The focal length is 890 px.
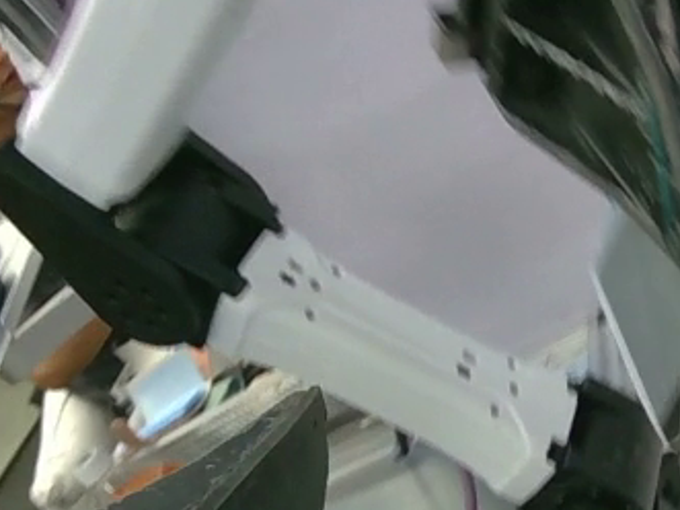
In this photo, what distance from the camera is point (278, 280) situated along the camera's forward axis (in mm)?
472

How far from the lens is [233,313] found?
46.4 cm

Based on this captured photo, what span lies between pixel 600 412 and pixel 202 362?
26.81 inches

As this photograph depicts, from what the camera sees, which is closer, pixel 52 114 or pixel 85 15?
pixel 85 15

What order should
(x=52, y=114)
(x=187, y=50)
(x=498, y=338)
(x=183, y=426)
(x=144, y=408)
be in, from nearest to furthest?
(x=187, y=50) → (x=52, y=114) → (x=498, y=338) → (x=183, y=426) → (x=144, y=408)

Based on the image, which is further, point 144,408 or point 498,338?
point 144,408

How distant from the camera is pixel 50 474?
1.523m

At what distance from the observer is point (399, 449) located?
0.853 meters

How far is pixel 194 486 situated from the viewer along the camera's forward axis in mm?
103

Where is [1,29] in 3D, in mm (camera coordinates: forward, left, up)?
(705, 237, 160)

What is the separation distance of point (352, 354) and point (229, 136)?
37.2 cm

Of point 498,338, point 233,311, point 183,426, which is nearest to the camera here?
point 233,311

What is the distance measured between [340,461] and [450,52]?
742mm

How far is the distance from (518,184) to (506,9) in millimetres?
556

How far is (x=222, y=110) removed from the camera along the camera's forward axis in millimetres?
781

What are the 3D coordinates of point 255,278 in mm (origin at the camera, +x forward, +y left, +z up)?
(470, 40, -13)

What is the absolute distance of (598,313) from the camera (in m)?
0.808

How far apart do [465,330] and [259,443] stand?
0.755 m

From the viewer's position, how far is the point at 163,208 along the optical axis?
466 millimetres

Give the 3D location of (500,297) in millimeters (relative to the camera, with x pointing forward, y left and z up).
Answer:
(830, -153, -40)

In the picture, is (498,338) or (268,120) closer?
(268,120)

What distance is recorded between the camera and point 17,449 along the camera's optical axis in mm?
4590

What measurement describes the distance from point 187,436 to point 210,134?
37.6 cm
